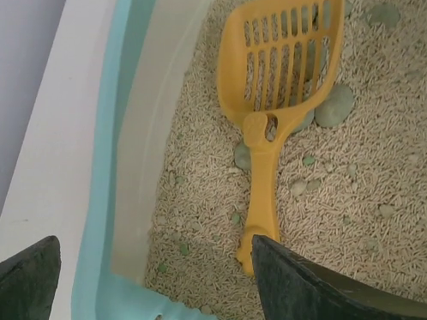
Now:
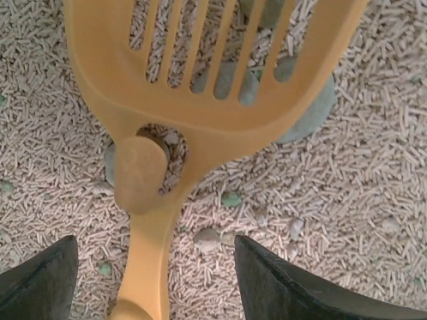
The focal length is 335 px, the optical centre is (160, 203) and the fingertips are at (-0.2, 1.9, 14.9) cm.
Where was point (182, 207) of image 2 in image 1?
[279, 169]
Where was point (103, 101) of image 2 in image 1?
[235, 114]
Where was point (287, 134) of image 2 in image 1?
[332, 119]
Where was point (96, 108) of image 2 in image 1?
[232, 118]
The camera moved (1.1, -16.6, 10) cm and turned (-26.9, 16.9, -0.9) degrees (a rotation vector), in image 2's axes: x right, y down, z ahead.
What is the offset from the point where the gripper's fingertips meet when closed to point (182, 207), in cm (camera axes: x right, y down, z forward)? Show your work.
In image 1: (279, 169)
Lens distortion: small
Without the rotation = (279, 169) rotated by (26.9, -16.9, 0.9) degrees = (187, -3)
Parallax in y = -3 - 207 = -210 px
Pixels from centre = -3 - 203 = -206 px
Depth = (focal length × move down - pixels from centre × move ahead) / parallax = (335 × (-16.6) - (-206) × 10) / (-210) = (-5561 - (-2060)) / (-210) = -3501 / (-210) = 16.7 cm
Right of the camera = (x - centre x) × depth / focal length = (182 - 160) × 16.7 / 335 = 1.1 cm
Down from the camera = (y - centre y) × depth / focal length = (207 - 203) × 16.7 / 335 = 0.2 cm
From the fingertips = (right, down, depth) - fingertips = (1.1, 0.2, 16.7) - (-0.2, 1.9, 14.9) = (1.3, -1.7, 1.8) cm
Between the fingers? no
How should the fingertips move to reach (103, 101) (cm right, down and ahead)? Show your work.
In image 1: (235, 114)
Lens distortion: small
Without the rotation = (235, 114) rotated by (26.9, -16.9, 0.9) degrees = (143, -90)
Parallax in y = -90 - 101 = -191 px
Pixels from centre = -90 - 203 = -293 px
Depth = (focal length × move down - pixels from centre × move ahead) / parallax = (335 × (-16.6) - (-293) × 10) / (-191) = (-5561 - (-2930)) / (-191) = -2631 / (-191) = 13.8 cm
Right of the camera = (x - centre x) × depth / focal length = (103 - 160) × 13.8 / 335 = -2.3 cm
Down from the camera = (y - centre y) × depth / focal length = (101 - 203) × 13.8 / 335 = -4.2 cm
From the fingertips = (right, down, depth) - fingertips = (-2.3, -4.2, 13.8) - (-0.2, 1.9, 14.9) = (-2.1, -6.1, -1.1) cm
Between the fingers? no
